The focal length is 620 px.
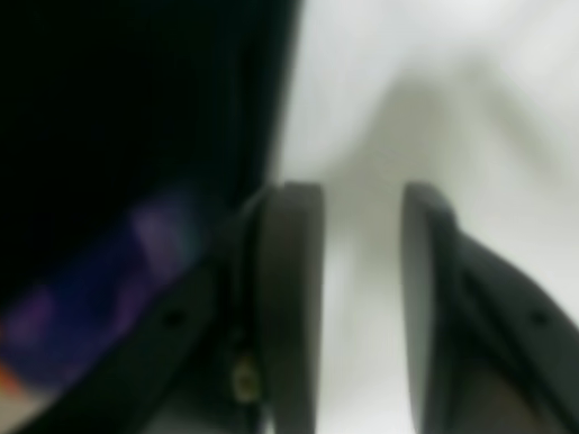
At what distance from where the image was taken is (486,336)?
0.078 m

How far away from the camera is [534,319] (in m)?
0.078

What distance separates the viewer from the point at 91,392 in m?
0.070

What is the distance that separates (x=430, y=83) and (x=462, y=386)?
84 mm

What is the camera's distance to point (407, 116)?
15.0cm

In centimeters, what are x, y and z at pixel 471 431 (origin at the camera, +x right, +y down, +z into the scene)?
(2.7, 3.2, 8.7)

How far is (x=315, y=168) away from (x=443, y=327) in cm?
7.8

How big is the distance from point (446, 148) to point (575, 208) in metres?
0.033

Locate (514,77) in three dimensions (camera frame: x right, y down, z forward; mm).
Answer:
(53, -33, 142)

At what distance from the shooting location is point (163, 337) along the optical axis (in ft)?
0.262

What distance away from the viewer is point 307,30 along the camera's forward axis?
15.6cm

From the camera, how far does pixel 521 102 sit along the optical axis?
142 mm

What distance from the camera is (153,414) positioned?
67mm

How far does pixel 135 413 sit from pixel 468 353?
0.148 ft

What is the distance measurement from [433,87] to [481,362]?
86mm

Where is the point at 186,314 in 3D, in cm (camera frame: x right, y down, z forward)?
(-1.4, 1.3, 8.5)

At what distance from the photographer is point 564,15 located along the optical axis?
0.458ft

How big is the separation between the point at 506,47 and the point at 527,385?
100 millimetres
